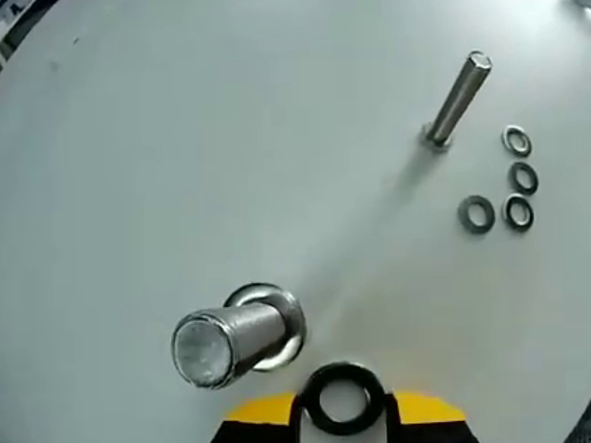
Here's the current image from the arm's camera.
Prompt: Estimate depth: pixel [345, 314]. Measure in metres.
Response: Estimated at 0.119 metres.

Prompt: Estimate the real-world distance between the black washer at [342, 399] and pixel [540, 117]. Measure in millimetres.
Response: Estimated: 196 millimetres.

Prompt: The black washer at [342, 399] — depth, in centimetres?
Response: Around 11.0 centimetres.

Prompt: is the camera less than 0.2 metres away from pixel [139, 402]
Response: yes

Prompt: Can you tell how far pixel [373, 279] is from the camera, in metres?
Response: 0.121 metres.

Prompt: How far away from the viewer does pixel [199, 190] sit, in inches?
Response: Close to 5.7 inches.

